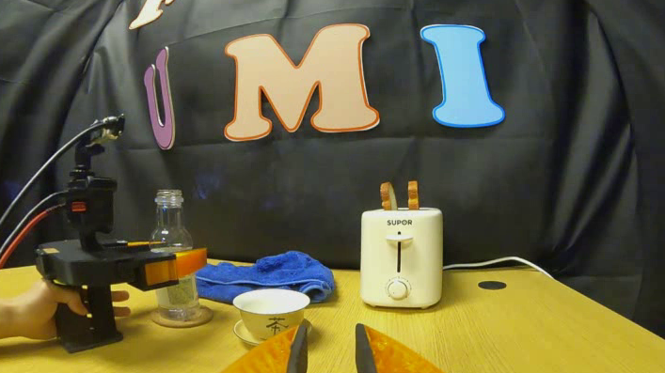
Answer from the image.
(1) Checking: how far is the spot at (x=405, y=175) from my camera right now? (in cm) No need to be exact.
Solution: 64 centimetres
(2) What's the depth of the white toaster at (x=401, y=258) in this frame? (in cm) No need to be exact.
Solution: 41 centimetres
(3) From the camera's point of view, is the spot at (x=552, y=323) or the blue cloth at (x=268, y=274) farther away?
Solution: the blue cloth at (x=268, y=274)
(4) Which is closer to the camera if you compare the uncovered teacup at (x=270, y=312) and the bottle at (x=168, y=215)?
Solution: the uncovered teacup
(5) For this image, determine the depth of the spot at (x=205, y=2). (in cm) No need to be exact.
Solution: 79 centimetres
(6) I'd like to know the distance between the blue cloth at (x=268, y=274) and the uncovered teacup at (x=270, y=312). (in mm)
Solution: 232 millimetres
